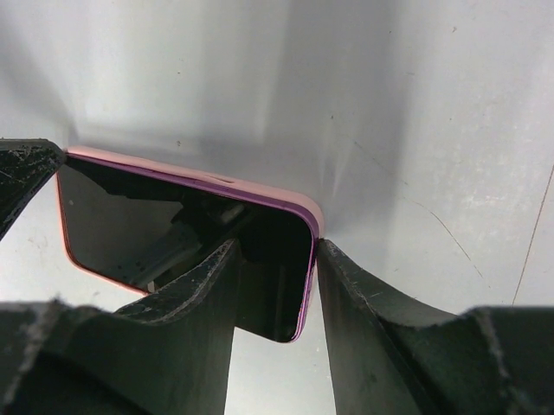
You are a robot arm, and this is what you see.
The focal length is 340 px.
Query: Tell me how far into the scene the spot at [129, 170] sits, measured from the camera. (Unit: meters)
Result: around 0.170 m
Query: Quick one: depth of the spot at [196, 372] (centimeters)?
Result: around 7.6 cm
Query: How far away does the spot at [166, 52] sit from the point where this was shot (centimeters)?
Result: around 16.1 cm
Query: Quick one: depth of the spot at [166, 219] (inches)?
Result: around 6.8 in
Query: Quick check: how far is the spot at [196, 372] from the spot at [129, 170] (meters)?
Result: around 0.121 m
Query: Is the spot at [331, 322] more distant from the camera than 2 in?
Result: yes
